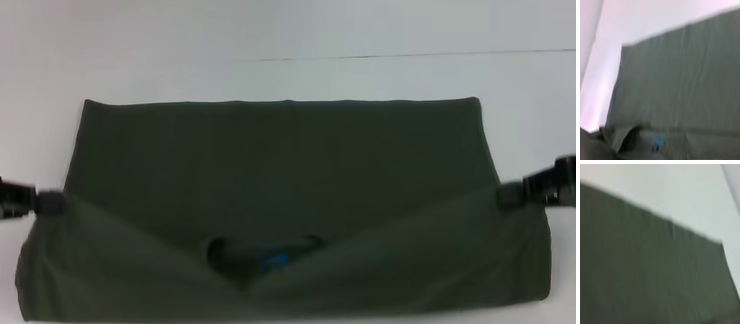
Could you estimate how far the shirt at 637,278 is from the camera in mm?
338 mm
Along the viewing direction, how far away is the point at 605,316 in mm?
269 mm
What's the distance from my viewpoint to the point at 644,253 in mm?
377 mm
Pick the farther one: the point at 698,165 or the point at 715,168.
The point at 715,168
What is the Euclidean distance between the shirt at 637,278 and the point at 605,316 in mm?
82 mm
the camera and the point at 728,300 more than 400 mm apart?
Yes
